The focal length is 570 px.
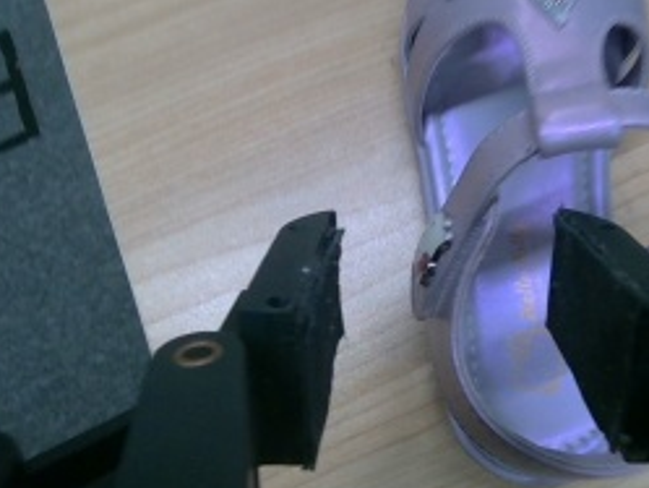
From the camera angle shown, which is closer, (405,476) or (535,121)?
(535,121)

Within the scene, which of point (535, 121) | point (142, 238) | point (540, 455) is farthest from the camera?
point (142, 238)

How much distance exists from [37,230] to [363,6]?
821 mm

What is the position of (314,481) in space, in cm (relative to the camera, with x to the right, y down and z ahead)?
(-0.2, 6.9, 16.9)

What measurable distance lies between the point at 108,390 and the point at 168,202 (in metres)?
0.712

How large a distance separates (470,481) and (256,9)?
168mm

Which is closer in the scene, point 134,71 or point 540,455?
point 540,455

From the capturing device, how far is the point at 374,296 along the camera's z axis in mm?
175

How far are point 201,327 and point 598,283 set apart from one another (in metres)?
0.130

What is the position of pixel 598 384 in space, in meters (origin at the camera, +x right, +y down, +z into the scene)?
(0.041, 0.021, 0.081)

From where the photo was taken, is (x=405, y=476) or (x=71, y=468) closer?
(x=71, y=468)

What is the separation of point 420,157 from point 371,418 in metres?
0.080

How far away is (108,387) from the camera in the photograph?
82.5 cm

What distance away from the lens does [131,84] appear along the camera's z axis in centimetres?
20.1

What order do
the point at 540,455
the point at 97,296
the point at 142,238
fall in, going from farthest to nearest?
the point at 97,296 > the point at 142,238 > the point at 540,455

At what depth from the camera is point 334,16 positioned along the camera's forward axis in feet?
0.634

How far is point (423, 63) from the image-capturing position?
152 mm

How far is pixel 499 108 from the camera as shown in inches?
6.23

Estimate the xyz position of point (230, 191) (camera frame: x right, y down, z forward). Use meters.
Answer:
(-0.030, -0.017, 0.188)

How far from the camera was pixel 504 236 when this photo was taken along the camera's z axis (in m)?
0.150

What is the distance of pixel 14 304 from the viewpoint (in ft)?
2.861

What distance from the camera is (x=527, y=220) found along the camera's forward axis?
0.150 m

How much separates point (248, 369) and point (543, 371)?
10.6 cm
